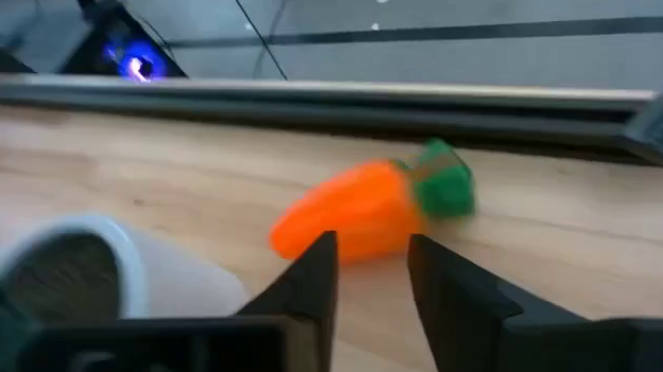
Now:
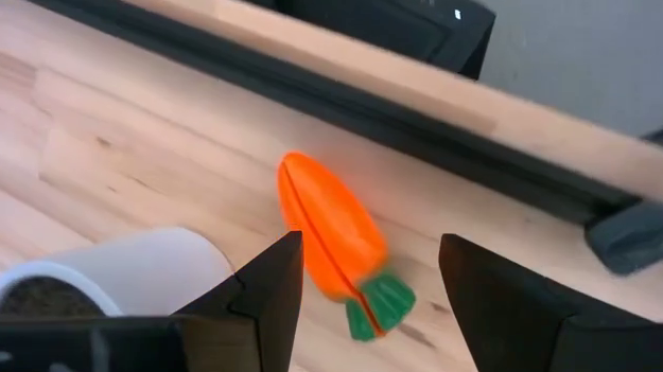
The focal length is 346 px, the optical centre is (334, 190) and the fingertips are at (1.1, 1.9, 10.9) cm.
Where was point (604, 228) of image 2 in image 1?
[642, 121]
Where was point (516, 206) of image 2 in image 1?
[547, 161]
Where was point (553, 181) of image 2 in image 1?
[565, 114]
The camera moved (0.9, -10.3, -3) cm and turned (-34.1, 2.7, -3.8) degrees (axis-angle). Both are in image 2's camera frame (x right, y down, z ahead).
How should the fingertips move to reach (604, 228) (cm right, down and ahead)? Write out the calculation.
Same point in image 1: (642, 121)
Lens distortion: small
Corrected for the turn = (642, 121) rotated by (34.1, -2.7, 3.8) degrees = (727, -116)
Parallax in y = -116 - 228 = -344 px
Pixels from centre = -116 - 190 = -306 px
Depth = (focal length * move down - pixels from centre * move ahead) / parallax = (346 * (-10.3) - (-306) * (-3)) / (-344) = (-3563.8 - 918) / (-344) = -4481.8 / (-344) = 13.0 cm
Right of the camera ≈ 10.3 cm
Down from the camera ≈ 1.4 cm
From the fingertips = (right, down, depth) - fingertips = (10.3, 1.4, 13.0) - (1.1, 1.9, 10.9) = (9.2, -0.5, 2.1) cm
If I closed now, would that point be between the fingertips? no
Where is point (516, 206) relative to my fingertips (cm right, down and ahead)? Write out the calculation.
Same point in image 1: (547, 161)
Lens distortion: small
Corrected for the turn = (547, 161) rotated by (34.1, -2.7, 3.8) degrees = (585, -64)
Parallax in y = -64 - 206 = -270 px
Pixels from centre = -64 - 190 = -254 px
Depth = (focal length * move down - pixels from centre * move ahead) / parallax = (346 * (-10.3) - (-254) * (-3)) / (-270) = (-3563.8 - 762) / (-270) = -4325.8 / (-270) = 16.0 cm
Right of the camera = (x - centre x) * depth / focal length = (516 - 334) * 16.0 / 346 = 8.4 cm
Down from the camera = (y - centre y) * depth / focal length = (206 - 190) * 16.0 / 346 = 0.7 cm
From the fingertips = (right, down, depth) - fingertips = (8.4, 0.7, 16.0) - (1.1, 1.9, 10.9) = (7.3, -1.2, 5.1) cm
If I closed now, would that point be between the fingertips? no
